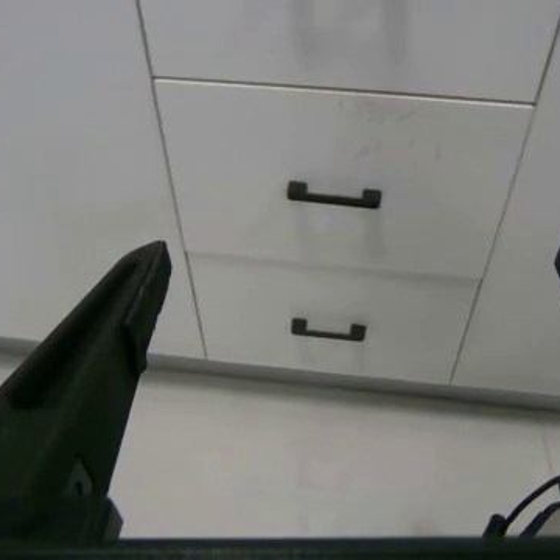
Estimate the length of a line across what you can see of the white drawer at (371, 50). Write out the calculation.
Actual size ≈ 36.6 cm
Endpoints: (150, 50), (548, 50)
Size in the image = 548 - 150 = 398 px
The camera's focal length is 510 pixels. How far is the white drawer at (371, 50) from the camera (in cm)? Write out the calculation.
Depth = focal length × actual size / size in the image = 510 × 36.6 / 398 = 46.9 cm
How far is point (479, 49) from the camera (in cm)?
45.3
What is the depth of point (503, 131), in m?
0.50
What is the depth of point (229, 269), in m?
0.65
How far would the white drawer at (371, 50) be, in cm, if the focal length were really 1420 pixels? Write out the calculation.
Depth = focal length × actual size / size in the image = 1420 × 36.6 / 398 = 130.6 cm
